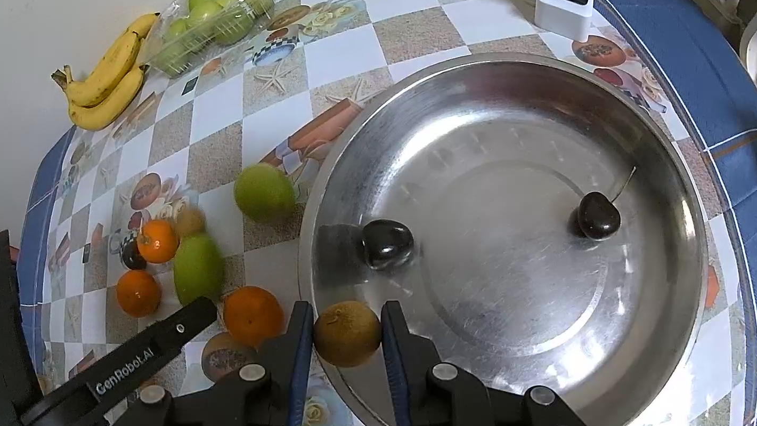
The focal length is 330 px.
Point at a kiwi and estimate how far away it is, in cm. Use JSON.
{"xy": [346, 336], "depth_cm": 10.8}
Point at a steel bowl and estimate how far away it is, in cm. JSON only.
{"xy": [482, 153], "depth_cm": 18.8}
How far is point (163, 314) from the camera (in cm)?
24.4
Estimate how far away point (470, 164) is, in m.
0.189
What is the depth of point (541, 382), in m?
0.140
